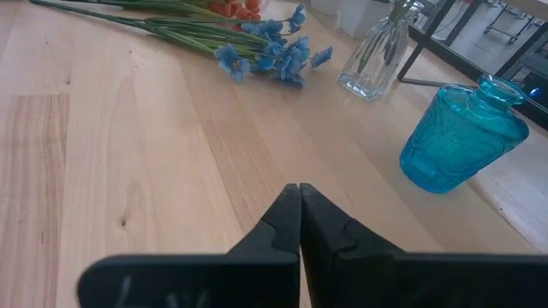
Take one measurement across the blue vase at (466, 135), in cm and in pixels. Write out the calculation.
Real size ≈ 6.9 cm
Opposite edges: (437, 93), (486, 165)
Size in pixels = √((486 − 437)² + (165 − 93)²) = 87 px
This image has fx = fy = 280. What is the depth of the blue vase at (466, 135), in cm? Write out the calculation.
Distance from the camera = focal length × real size / size in pixels = 280 × 6.9 / 87 = 22.2 cm
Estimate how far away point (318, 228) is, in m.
0.073
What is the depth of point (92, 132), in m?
0.198
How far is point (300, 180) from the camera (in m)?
0.217
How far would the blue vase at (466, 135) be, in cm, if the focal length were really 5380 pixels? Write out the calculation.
Distance from the camera = focal length × real size / size in pixels = 5380 × 6.9 / 87 = 426.7 cm
